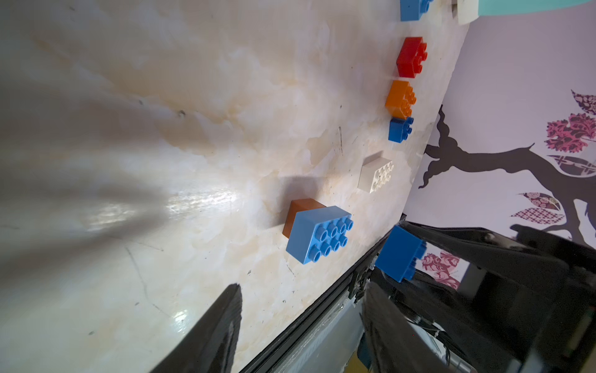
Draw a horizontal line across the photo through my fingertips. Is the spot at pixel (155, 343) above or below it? The spot at pixel (155, 343) appears below the fingertips in the photo.
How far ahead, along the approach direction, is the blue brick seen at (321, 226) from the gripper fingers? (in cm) The forward offset of the blue brick seen at (321, 226) from the gripper's fingertips along the approach axis is 5.8 cm.
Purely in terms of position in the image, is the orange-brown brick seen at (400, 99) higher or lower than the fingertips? The orange-brown brick seen at (400, 99) is higher in the image.
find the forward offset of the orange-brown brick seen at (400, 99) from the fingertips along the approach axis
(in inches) Moving straight along its axis, the tool tip reaches the level of the orange-brown brick seen at (400, 99) after 8.3 in.
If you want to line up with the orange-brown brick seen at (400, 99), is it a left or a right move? With the gripper as reference, the orange-brown brick seen at (400, 99) sits to the right.
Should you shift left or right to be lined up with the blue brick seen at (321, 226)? Relative to my fingers, the blue brick seen at (321, 226) is on my right.
